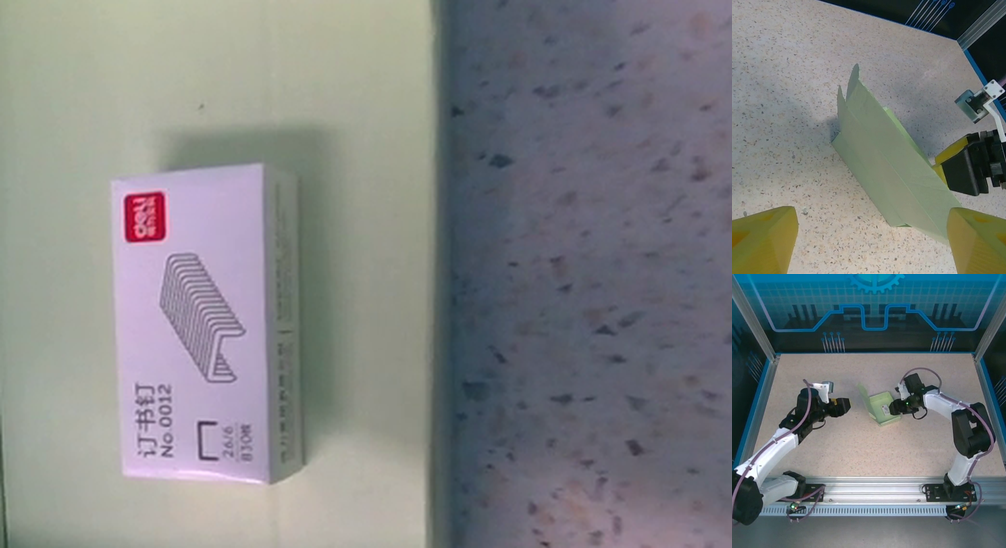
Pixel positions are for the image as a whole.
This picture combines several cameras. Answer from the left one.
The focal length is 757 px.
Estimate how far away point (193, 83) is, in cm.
14.6
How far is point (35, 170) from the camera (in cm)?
16.0
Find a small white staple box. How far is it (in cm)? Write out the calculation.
Pixel: (203, 322)
Endpoints: (202, 169), (212, 479)
Apparent span = √((212 - 202)² + (479 - 169)²) = 310 px
Real span ≈ 5.4 cm
Distance from the camera = focal length × real span / apparent span = 757 × 5.4 / 310 = 13.2 cm
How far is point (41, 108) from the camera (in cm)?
15.8
